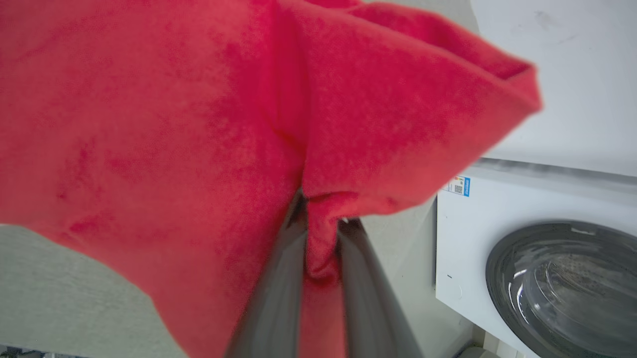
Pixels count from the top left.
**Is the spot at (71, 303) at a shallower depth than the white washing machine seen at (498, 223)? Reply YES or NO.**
YES

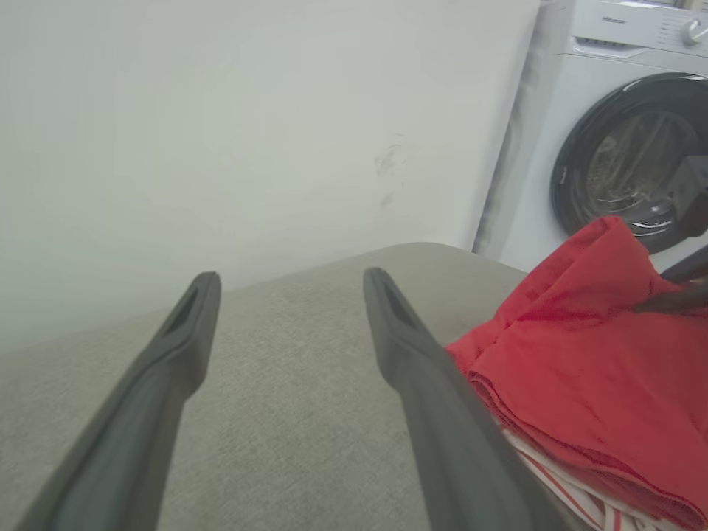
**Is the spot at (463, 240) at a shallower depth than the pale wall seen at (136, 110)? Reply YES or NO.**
NO

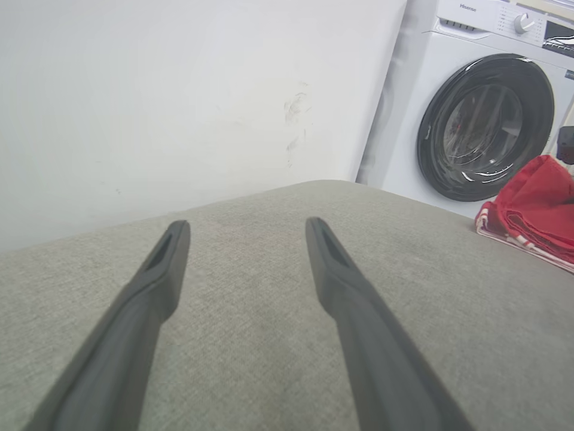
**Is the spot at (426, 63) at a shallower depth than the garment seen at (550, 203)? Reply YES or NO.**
NO

